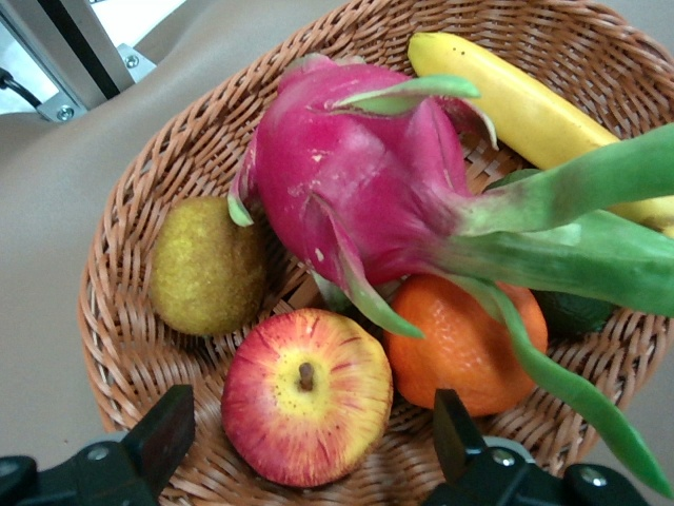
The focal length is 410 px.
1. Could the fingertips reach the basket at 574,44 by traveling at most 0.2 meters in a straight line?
Nope.
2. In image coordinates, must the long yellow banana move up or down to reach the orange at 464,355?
Down.
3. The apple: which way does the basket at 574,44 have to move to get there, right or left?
Left.
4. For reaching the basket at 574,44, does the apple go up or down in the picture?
Up.
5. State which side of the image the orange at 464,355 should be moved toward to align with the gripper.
Left.
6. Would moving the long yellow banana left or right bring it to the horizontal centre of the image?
Left.
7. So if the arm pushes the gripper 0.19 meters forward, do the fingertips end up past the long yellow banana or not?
Yep.
